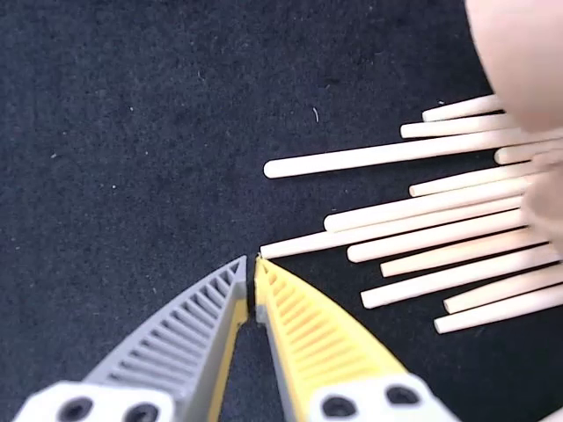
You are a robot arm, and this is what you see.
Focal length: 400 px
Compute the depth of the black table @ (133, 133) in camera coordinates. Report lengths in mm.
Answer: 139mm
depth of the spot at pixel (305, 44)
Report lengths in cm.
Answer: 14.0cm
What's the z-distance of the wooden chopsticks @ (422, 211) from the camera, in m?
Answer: 0.128m
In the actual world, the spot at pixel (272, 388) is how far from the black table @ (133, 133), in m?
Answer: 0.097m
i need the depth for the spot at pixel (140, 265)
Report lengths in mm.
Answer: 134mm
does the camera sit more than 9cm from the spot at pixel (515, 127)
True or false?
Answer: True
